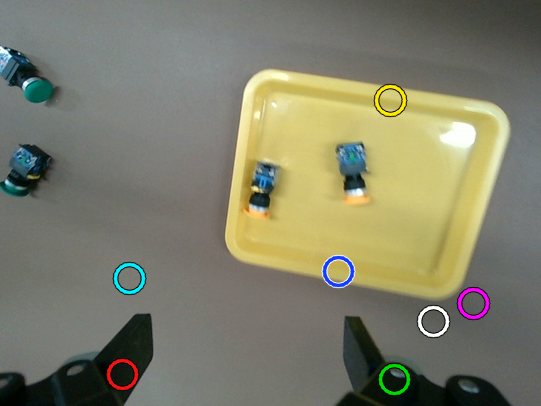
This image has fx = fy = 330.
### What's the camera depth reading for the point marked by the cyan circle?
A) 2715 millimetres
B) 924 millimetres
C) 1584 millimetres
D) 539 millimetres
D

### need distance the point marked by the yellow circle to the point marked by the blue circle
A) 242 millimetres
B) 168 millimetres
A

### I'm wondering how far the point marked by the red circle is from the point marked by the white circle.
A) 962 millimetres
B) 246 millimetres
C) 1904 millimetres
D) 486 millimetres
D

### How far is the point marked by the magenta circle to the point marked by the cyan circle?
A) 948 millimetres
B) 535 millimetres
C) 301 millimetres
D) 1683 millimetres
B

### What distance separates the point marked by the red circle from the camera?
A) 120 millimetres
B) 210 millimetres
A

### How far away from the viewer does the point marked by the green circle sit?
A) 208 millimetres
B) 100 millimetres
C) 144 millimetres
B

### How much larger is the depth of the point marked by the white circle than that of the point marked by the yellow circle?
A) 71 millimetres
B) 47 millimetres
A

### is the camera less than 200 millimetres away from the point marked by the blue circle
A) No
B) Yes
A

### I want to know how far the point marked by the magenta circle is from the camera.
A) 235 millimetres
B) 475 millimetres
B

